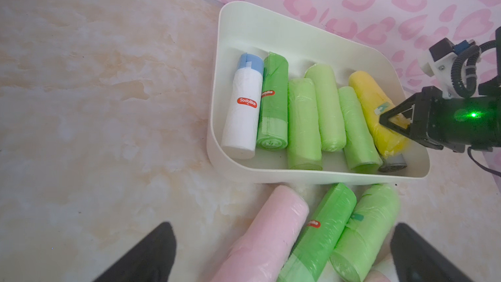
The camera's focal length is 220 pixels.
Toward which side of the frame must the yellow roll at (390, 141) be moved to get to the storage box at (255, 31)? Say left or right.
Answer:
left
As pictured, are the gripper fingers to the left or the right of the pale green roll at (319, 72)?
Answer:
left
Would moving the gripper ahead by 200 mm carry its fingertips past the storage box at (255, 31)?
Answer:
No.
Should the gripper be moved down or up in the picture so that it moves away from the storage box at (255, 31)?
Answer:
down
